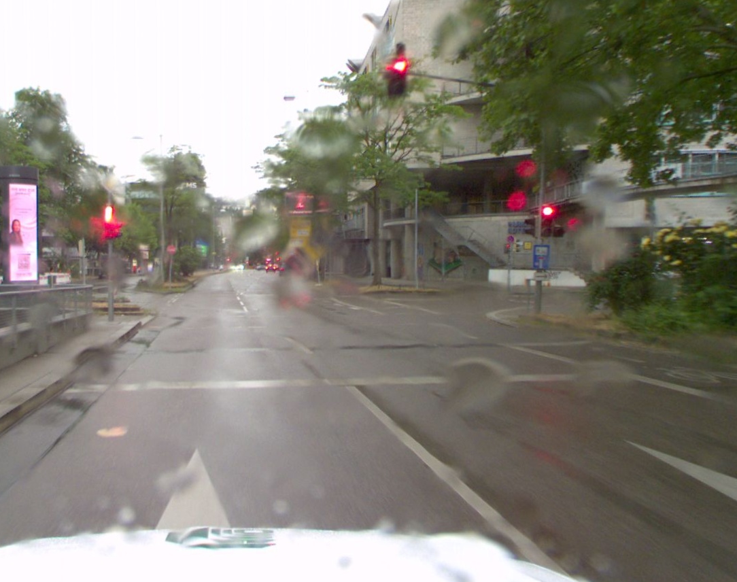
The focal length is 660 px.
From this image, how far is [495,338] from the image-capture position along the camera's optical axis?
14.7 metres

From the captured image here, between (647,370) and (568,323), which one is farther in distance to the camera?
(568,323)

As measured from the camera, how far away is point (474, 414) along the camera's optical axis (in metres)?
7.34

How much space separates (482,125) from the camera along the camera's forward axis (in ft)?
71.8

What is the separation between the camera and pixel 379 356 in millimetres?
11877

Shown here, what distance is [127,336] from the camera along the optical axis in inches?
576

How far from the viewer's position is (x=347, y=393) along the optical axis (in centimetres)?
822

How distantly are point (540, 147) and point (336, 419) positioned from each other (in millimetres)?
15554

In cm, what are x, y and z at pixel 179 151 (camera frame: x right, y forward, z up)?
(-1519, 5037, 1100)

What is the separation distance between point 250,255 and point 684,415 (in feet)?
137

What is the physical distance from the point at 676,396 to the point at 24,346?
9073 millimetres

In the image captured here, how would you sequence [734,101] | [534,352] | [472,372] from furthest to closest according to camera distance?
[734,101], [534,352], [472,372]

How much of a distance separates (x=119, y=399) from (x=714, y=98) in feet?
70.9

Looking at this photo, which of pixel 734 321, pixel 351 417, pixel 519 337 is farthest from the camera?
pixel 519 337

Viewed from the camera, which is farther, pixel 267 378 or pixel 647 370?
pixel 647 370

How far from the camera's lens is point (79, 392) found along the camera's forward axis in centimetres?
806

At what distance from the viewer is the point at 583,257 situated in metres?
46.7

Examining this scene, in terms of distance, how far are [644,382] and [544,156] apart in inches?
505

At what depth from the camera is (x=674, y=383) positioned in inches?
367

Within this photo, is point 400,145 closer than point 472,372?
No

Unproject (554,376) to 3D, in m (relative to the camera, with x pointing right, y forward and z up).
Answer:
(2.34, 9.76, -1.13)

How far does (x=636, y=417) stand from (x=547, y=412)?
78cm

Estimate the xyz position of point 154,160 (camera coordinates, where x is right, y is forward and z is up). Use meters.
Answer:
(-17.18, 50.14, 10.34)
